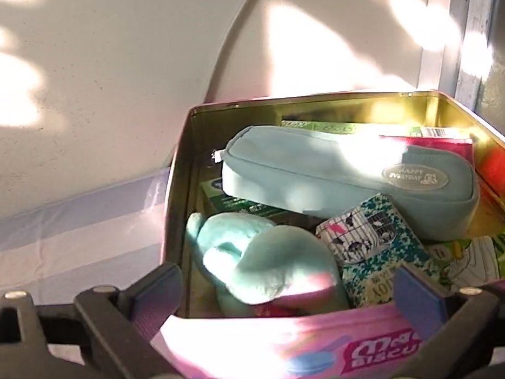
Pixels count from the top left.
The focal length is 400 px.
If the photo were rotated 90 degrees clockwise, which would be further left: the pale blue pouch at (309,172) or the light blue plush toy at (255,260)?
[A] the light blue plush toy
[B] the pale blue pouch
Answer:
A
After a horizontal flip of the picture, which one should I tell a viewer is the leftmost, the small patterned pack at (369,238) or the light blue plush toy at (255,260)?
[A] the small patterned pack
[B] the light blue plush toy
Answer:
A
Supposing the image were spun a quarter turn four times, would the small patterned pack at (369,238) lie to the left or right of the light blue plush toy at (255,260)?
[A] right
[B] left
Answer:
A
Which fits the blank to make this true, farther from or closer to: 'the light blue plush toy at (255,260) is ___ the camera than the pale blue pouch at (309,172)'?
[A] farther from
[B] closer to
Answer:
B
